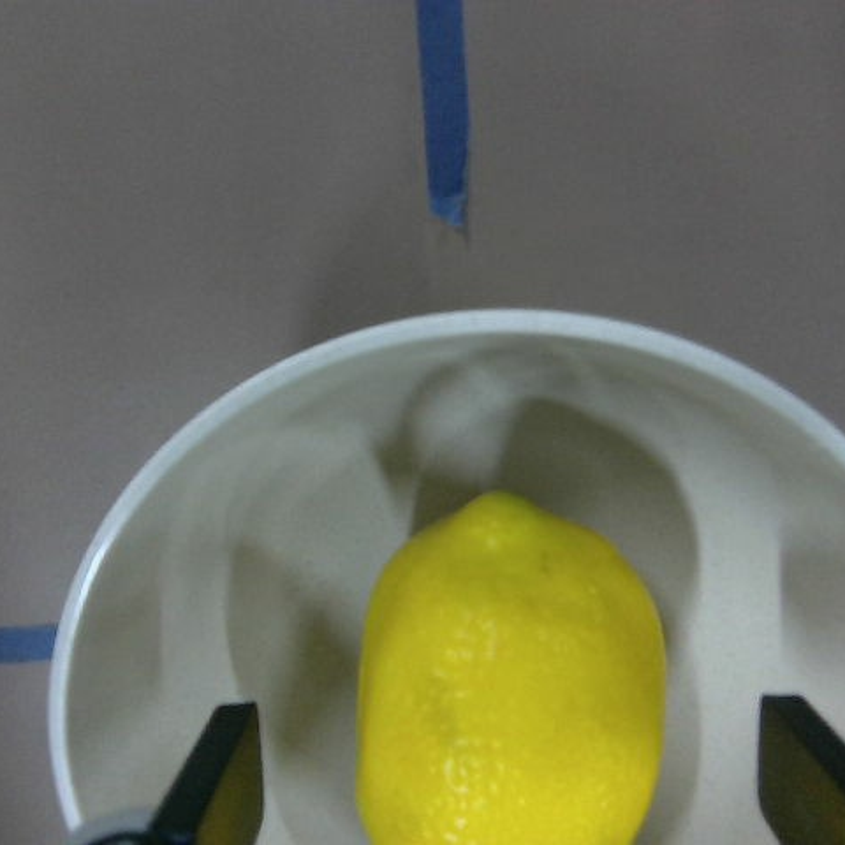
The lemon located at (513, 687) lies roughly 18 mm from the fingertips.
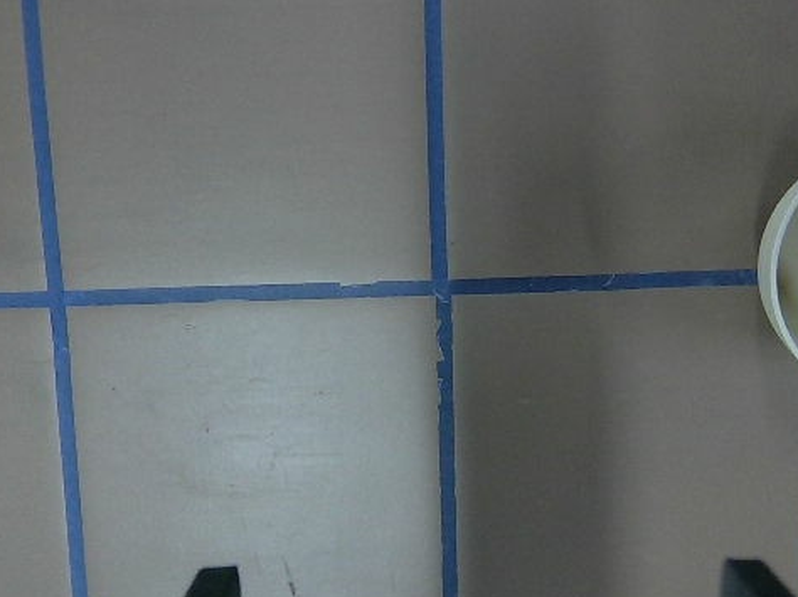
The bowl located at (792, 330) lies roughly 364 mm from the fingertips.
